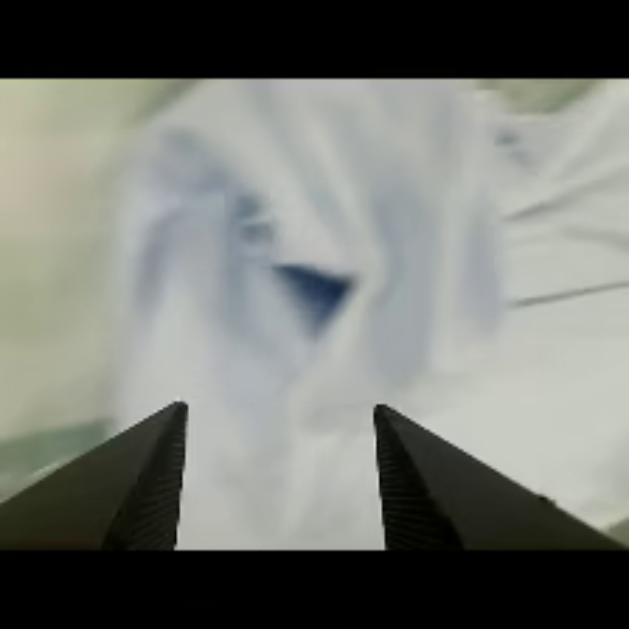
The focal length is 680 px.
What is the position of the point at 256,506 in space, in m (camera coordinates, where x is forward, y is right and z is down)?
(0.338, -0.018, 0.091)

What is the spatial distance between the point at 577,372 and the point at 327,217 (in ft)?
0.753

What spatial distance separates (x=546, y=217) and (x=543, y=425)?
0.139 metres

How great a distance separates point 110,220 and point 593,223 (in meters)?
0.290

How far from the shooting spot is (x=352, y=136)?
300mm

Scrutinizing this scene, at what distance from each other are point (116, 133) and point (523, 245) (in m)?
0.236

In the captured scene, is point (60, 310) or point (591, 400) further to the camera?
point (591, 400)

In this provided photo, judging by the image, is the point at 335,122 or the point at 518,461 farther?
the point at 518,461

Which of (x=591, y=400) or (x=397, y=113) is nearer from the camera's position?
(x=397, y=113)

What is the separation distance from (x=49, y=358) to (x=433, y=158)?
19.9 cm

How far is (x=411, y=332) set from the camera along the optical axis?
0.354 meters

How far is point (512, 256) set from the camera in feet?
1.234

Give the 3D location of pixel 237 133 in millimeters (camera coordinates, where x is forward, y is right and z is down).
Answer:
(271, -22, -77)

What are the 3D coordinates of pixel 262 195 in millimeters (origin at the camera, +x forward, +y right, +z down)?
(286, -13, -55)

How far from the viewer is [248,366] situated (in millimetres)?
309

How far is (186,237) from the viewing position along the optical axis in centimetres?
27.4

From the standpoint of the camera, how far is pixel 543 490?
0.458 meters

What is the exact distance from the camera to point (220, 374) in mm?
303

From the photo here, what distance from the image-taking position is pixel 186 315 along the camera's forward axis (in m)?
0.285

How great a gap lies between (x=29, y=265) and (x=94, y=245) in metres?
0.024

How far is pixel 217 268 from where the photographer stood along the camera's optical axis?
0.285 meters
